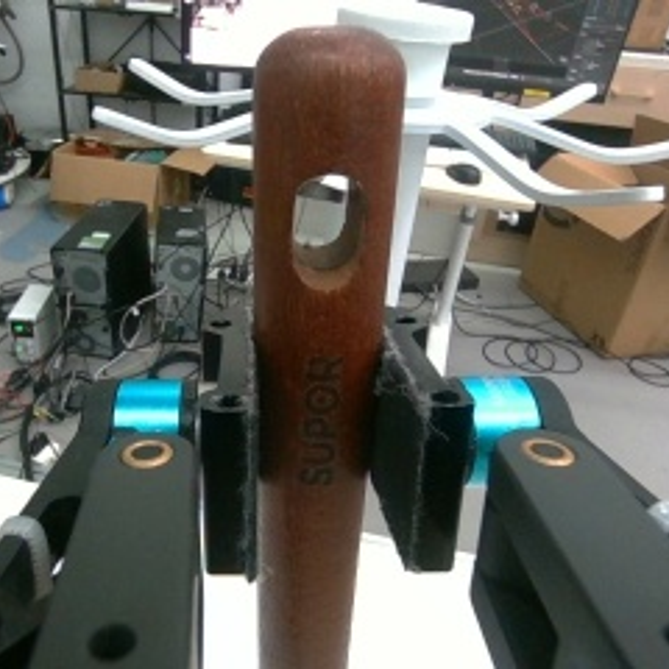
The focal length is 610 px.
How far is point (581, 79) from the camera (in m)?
1.485
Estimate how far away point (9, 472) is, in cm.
144.1
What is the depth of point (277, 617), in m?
0.119
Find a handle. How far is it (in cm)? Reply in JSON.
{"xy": [330, 85], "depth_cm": 7.5}
